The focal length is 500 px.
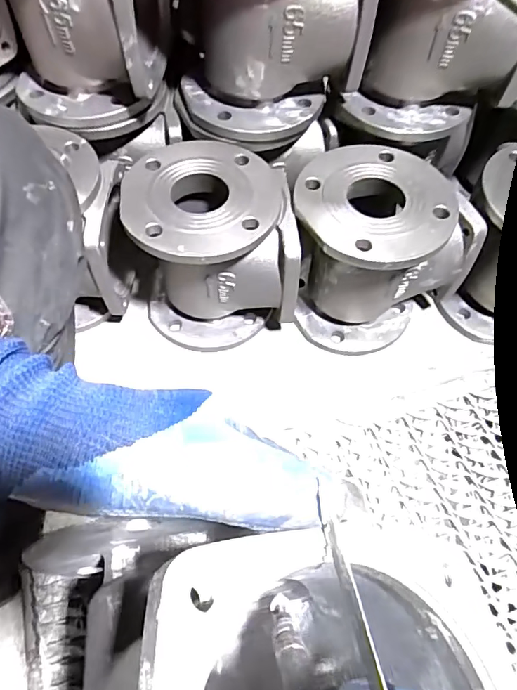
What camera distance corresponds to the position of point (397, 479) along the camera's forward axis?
396 millimetres

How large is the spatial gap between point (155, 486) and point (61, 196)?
18.6cm

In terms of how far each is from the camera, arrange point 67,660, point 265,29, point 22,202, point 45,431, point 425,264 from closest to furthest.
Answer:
point 45,431, point 22,202, point 67,660, point 265,29, point 425,264

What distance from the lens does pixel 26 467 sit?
18.1 centimetres

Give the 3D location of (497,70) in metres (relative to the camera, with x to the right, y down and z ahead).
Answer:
(0.256, -0.294, 0.540)

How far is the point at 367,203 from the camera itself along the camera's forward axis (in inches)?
24.23

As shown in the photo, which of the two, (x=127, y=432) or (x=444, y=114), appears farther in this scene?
(x=444, y=114)

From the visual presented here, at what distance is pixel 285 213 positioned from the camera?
552 mm

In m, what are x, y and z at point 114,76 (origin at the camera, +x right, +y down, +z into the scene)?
(-0.170, -0.317, 0.595)

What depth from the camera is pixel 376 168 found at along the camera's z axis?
56.8cm

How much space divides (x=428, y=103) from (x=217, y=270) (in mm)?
320

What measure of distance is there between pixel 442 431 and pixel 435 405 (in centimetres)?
2.2

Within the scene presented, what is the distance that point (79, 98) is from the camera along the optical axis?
610 millimetres

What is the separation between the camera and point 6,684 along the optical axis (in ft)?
1.61

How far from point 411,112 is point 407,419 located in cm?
39.2

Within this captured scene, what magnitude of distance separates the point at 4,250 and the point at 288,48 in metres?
0.42

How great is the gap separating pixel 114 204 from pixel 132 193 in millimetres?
120

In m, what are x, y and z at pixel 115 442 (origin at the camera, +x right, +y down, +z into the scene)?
(-0.052, 0.035, 0.182)

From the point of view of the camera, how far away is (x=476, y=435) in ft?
1.35

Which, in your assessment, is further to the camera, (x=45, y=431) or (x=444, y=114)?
(x=444, y=114)

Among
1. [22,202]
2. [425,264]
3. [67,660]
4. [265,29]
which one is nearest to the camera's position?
[22,202]

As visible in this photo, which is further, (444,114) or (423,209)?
(444,114)

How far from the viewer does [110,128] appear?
0.61m
